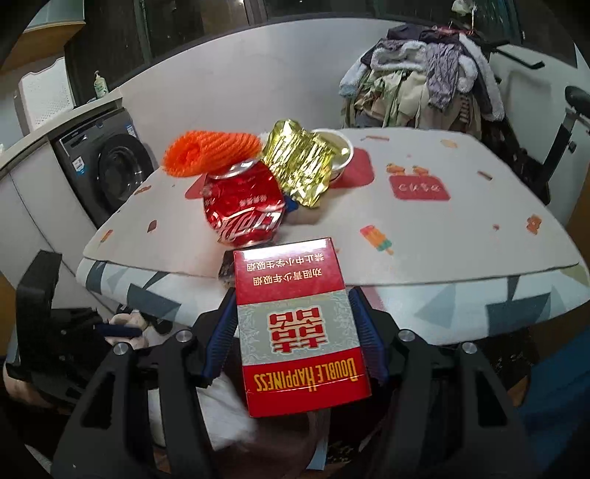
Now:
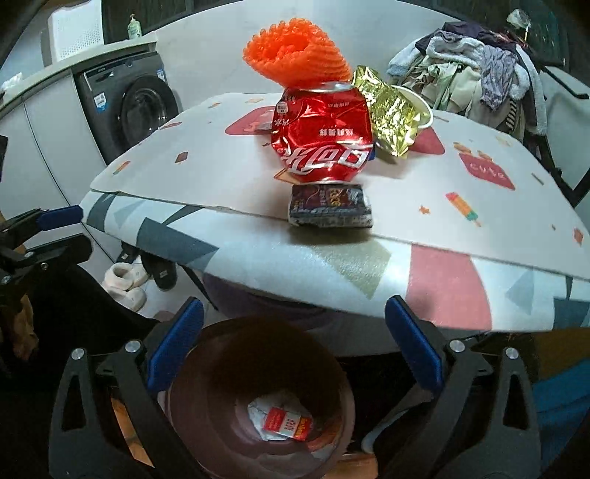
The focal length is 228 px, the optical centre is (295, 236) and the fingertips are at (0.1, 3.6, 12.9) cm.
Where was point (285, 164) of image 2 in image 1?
[218, 234]
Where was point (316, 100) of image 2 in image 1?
[230, 182]
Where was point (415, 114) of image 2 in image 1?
[332, 157]
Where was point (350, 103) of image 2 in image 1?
[257, 176]
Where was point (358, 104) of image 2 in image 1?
[264, 174]
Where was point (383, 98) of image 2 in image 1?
[298, 151]
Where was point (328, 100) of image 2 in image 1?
[239, 179]
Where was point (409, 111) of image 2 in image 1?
[326, 155]
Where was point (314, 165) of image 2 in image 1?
[236, 234]
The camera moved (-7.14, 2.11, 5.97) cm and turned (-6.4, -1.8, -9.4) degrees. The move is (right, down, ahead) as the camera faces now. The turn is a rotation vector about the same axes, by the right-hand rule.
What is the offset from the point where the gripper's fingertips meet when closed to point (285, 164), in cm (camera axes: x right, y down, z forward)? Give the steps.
Match in image 1: (218, 234)
Lens distortion: too large to triangulate
Estimated depth ~ 20.4 cm
Right of the camera ~ -0.9 cm
Down from the camera ~ -6.7 cm
Offset = (right, down, depth) - fingertips = (-0.9, -6.7, 20.4) - (0.1, 3.6, 12.9) = (-1.0, -10.3, 7.5) cm
Would the fingertips close on that exact spot? no
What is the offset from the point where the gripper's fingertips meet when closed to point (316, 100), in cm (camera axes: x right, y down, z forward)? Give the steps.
Match in image 1: (230, 182)
Lens distortion: too large to triangulate
Estimated depth ~ 16.6 cm
Right of the camera ~ 1.8 cm
Down from the camera ~ -11.4 cm
Offset = (right, down, depth) - fingertips = (1.8, -11.4, 16.6) - (0.1, 3.6, 12.9) = (1.7, -15.0, 3.7) cm
Would the fingertips close on that exact spot? no
